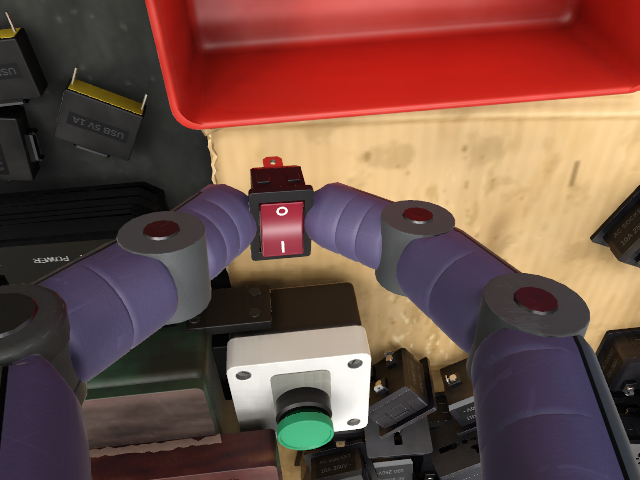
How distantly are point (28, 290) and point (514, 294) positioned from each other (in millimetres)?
82

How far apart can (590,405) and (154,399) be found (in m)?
0.219

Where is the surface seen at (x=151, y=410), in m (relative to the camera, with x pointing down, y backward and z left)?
(0.081, -0.260, 0.080)

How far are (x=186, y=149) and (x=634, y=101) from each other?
208mm

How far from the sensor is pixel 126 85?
0.228 m

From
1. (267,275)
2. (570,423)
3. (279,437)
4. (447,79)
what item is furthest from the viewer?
(267,275)

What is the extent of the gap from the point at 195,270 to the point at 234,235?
15mm

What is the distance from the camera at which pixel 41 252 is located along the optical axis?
9.17 inches

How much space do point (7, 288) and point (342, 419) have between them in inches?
9.50

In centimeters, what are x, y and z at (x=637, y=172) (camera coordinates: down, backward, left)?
(-3.5, -28.3, -16.4)

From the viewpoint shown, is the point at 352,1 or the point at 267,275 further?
the point at 267,275

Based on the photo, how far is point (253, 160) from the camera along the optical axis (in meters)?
0.254

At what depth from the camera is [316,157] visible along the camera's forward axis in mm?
256

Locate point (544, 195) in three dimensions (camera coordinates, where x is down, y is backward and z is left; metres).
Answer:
(-0.023, -0.287, -0.117)

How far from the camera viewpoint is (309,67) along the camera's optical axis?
204 mm

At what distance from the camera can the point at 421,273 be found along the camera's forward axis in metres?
0.109

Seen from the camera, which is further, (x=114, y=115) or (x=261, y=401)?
(x=261, y=401)

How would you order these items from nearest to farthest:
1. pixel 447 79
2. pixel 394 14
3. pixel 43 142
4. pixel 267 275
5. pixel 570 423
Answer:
pixel 570 423, pixel 447 79, pixel 394 14, pixel 43 142, pixel 267 275

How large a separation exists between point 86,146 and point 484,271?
18.9 cm

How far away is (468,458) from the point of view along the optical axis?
0.352 m

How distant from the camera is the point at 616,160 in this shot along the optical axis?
277 mm

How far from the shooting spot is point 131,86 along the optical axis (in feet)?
0.749

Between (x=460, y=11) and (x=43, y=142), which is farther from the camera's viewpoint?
(x=43, y=142)
